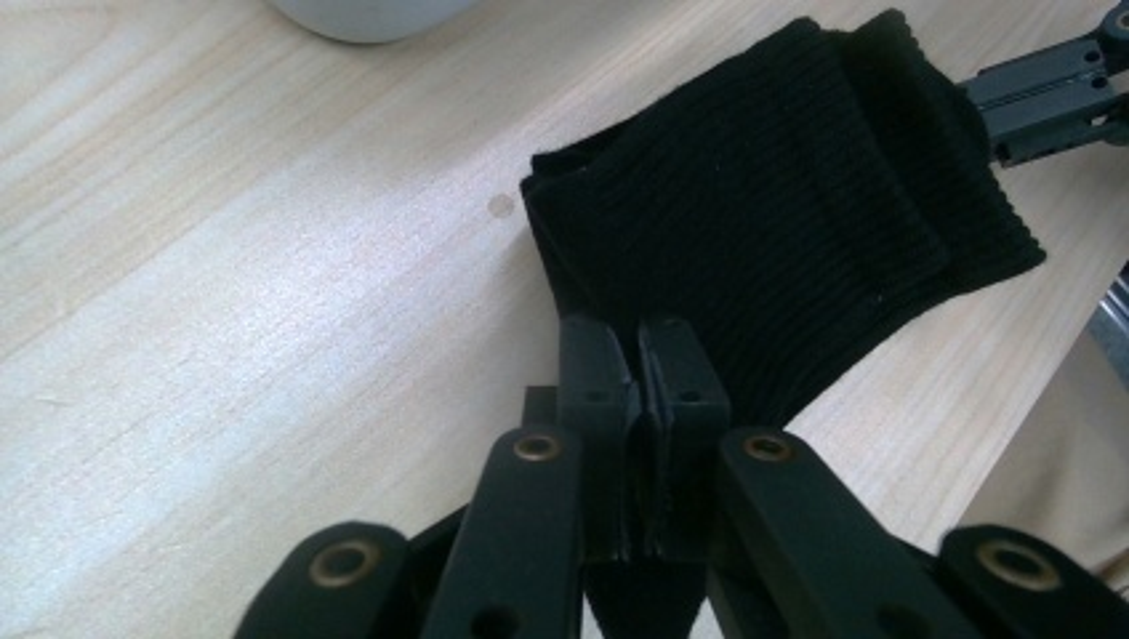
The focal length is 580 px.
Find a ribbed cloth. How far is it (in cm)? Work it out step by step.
Location: (786, 211)
Opposite edges: (698, 78), (848, 366)
Apparent size = sqrt((848 - 698)^2 + (366 - 78)^2) = 325 px
True size: about 6.9 cm
Depth = focal length * true size / apparent size = 580 * 6.9 / 325 = 12.3 cm
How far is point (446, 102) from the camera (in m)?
0.14
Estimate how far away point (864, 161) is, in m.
0.14
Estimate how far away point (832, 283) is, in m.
0.14
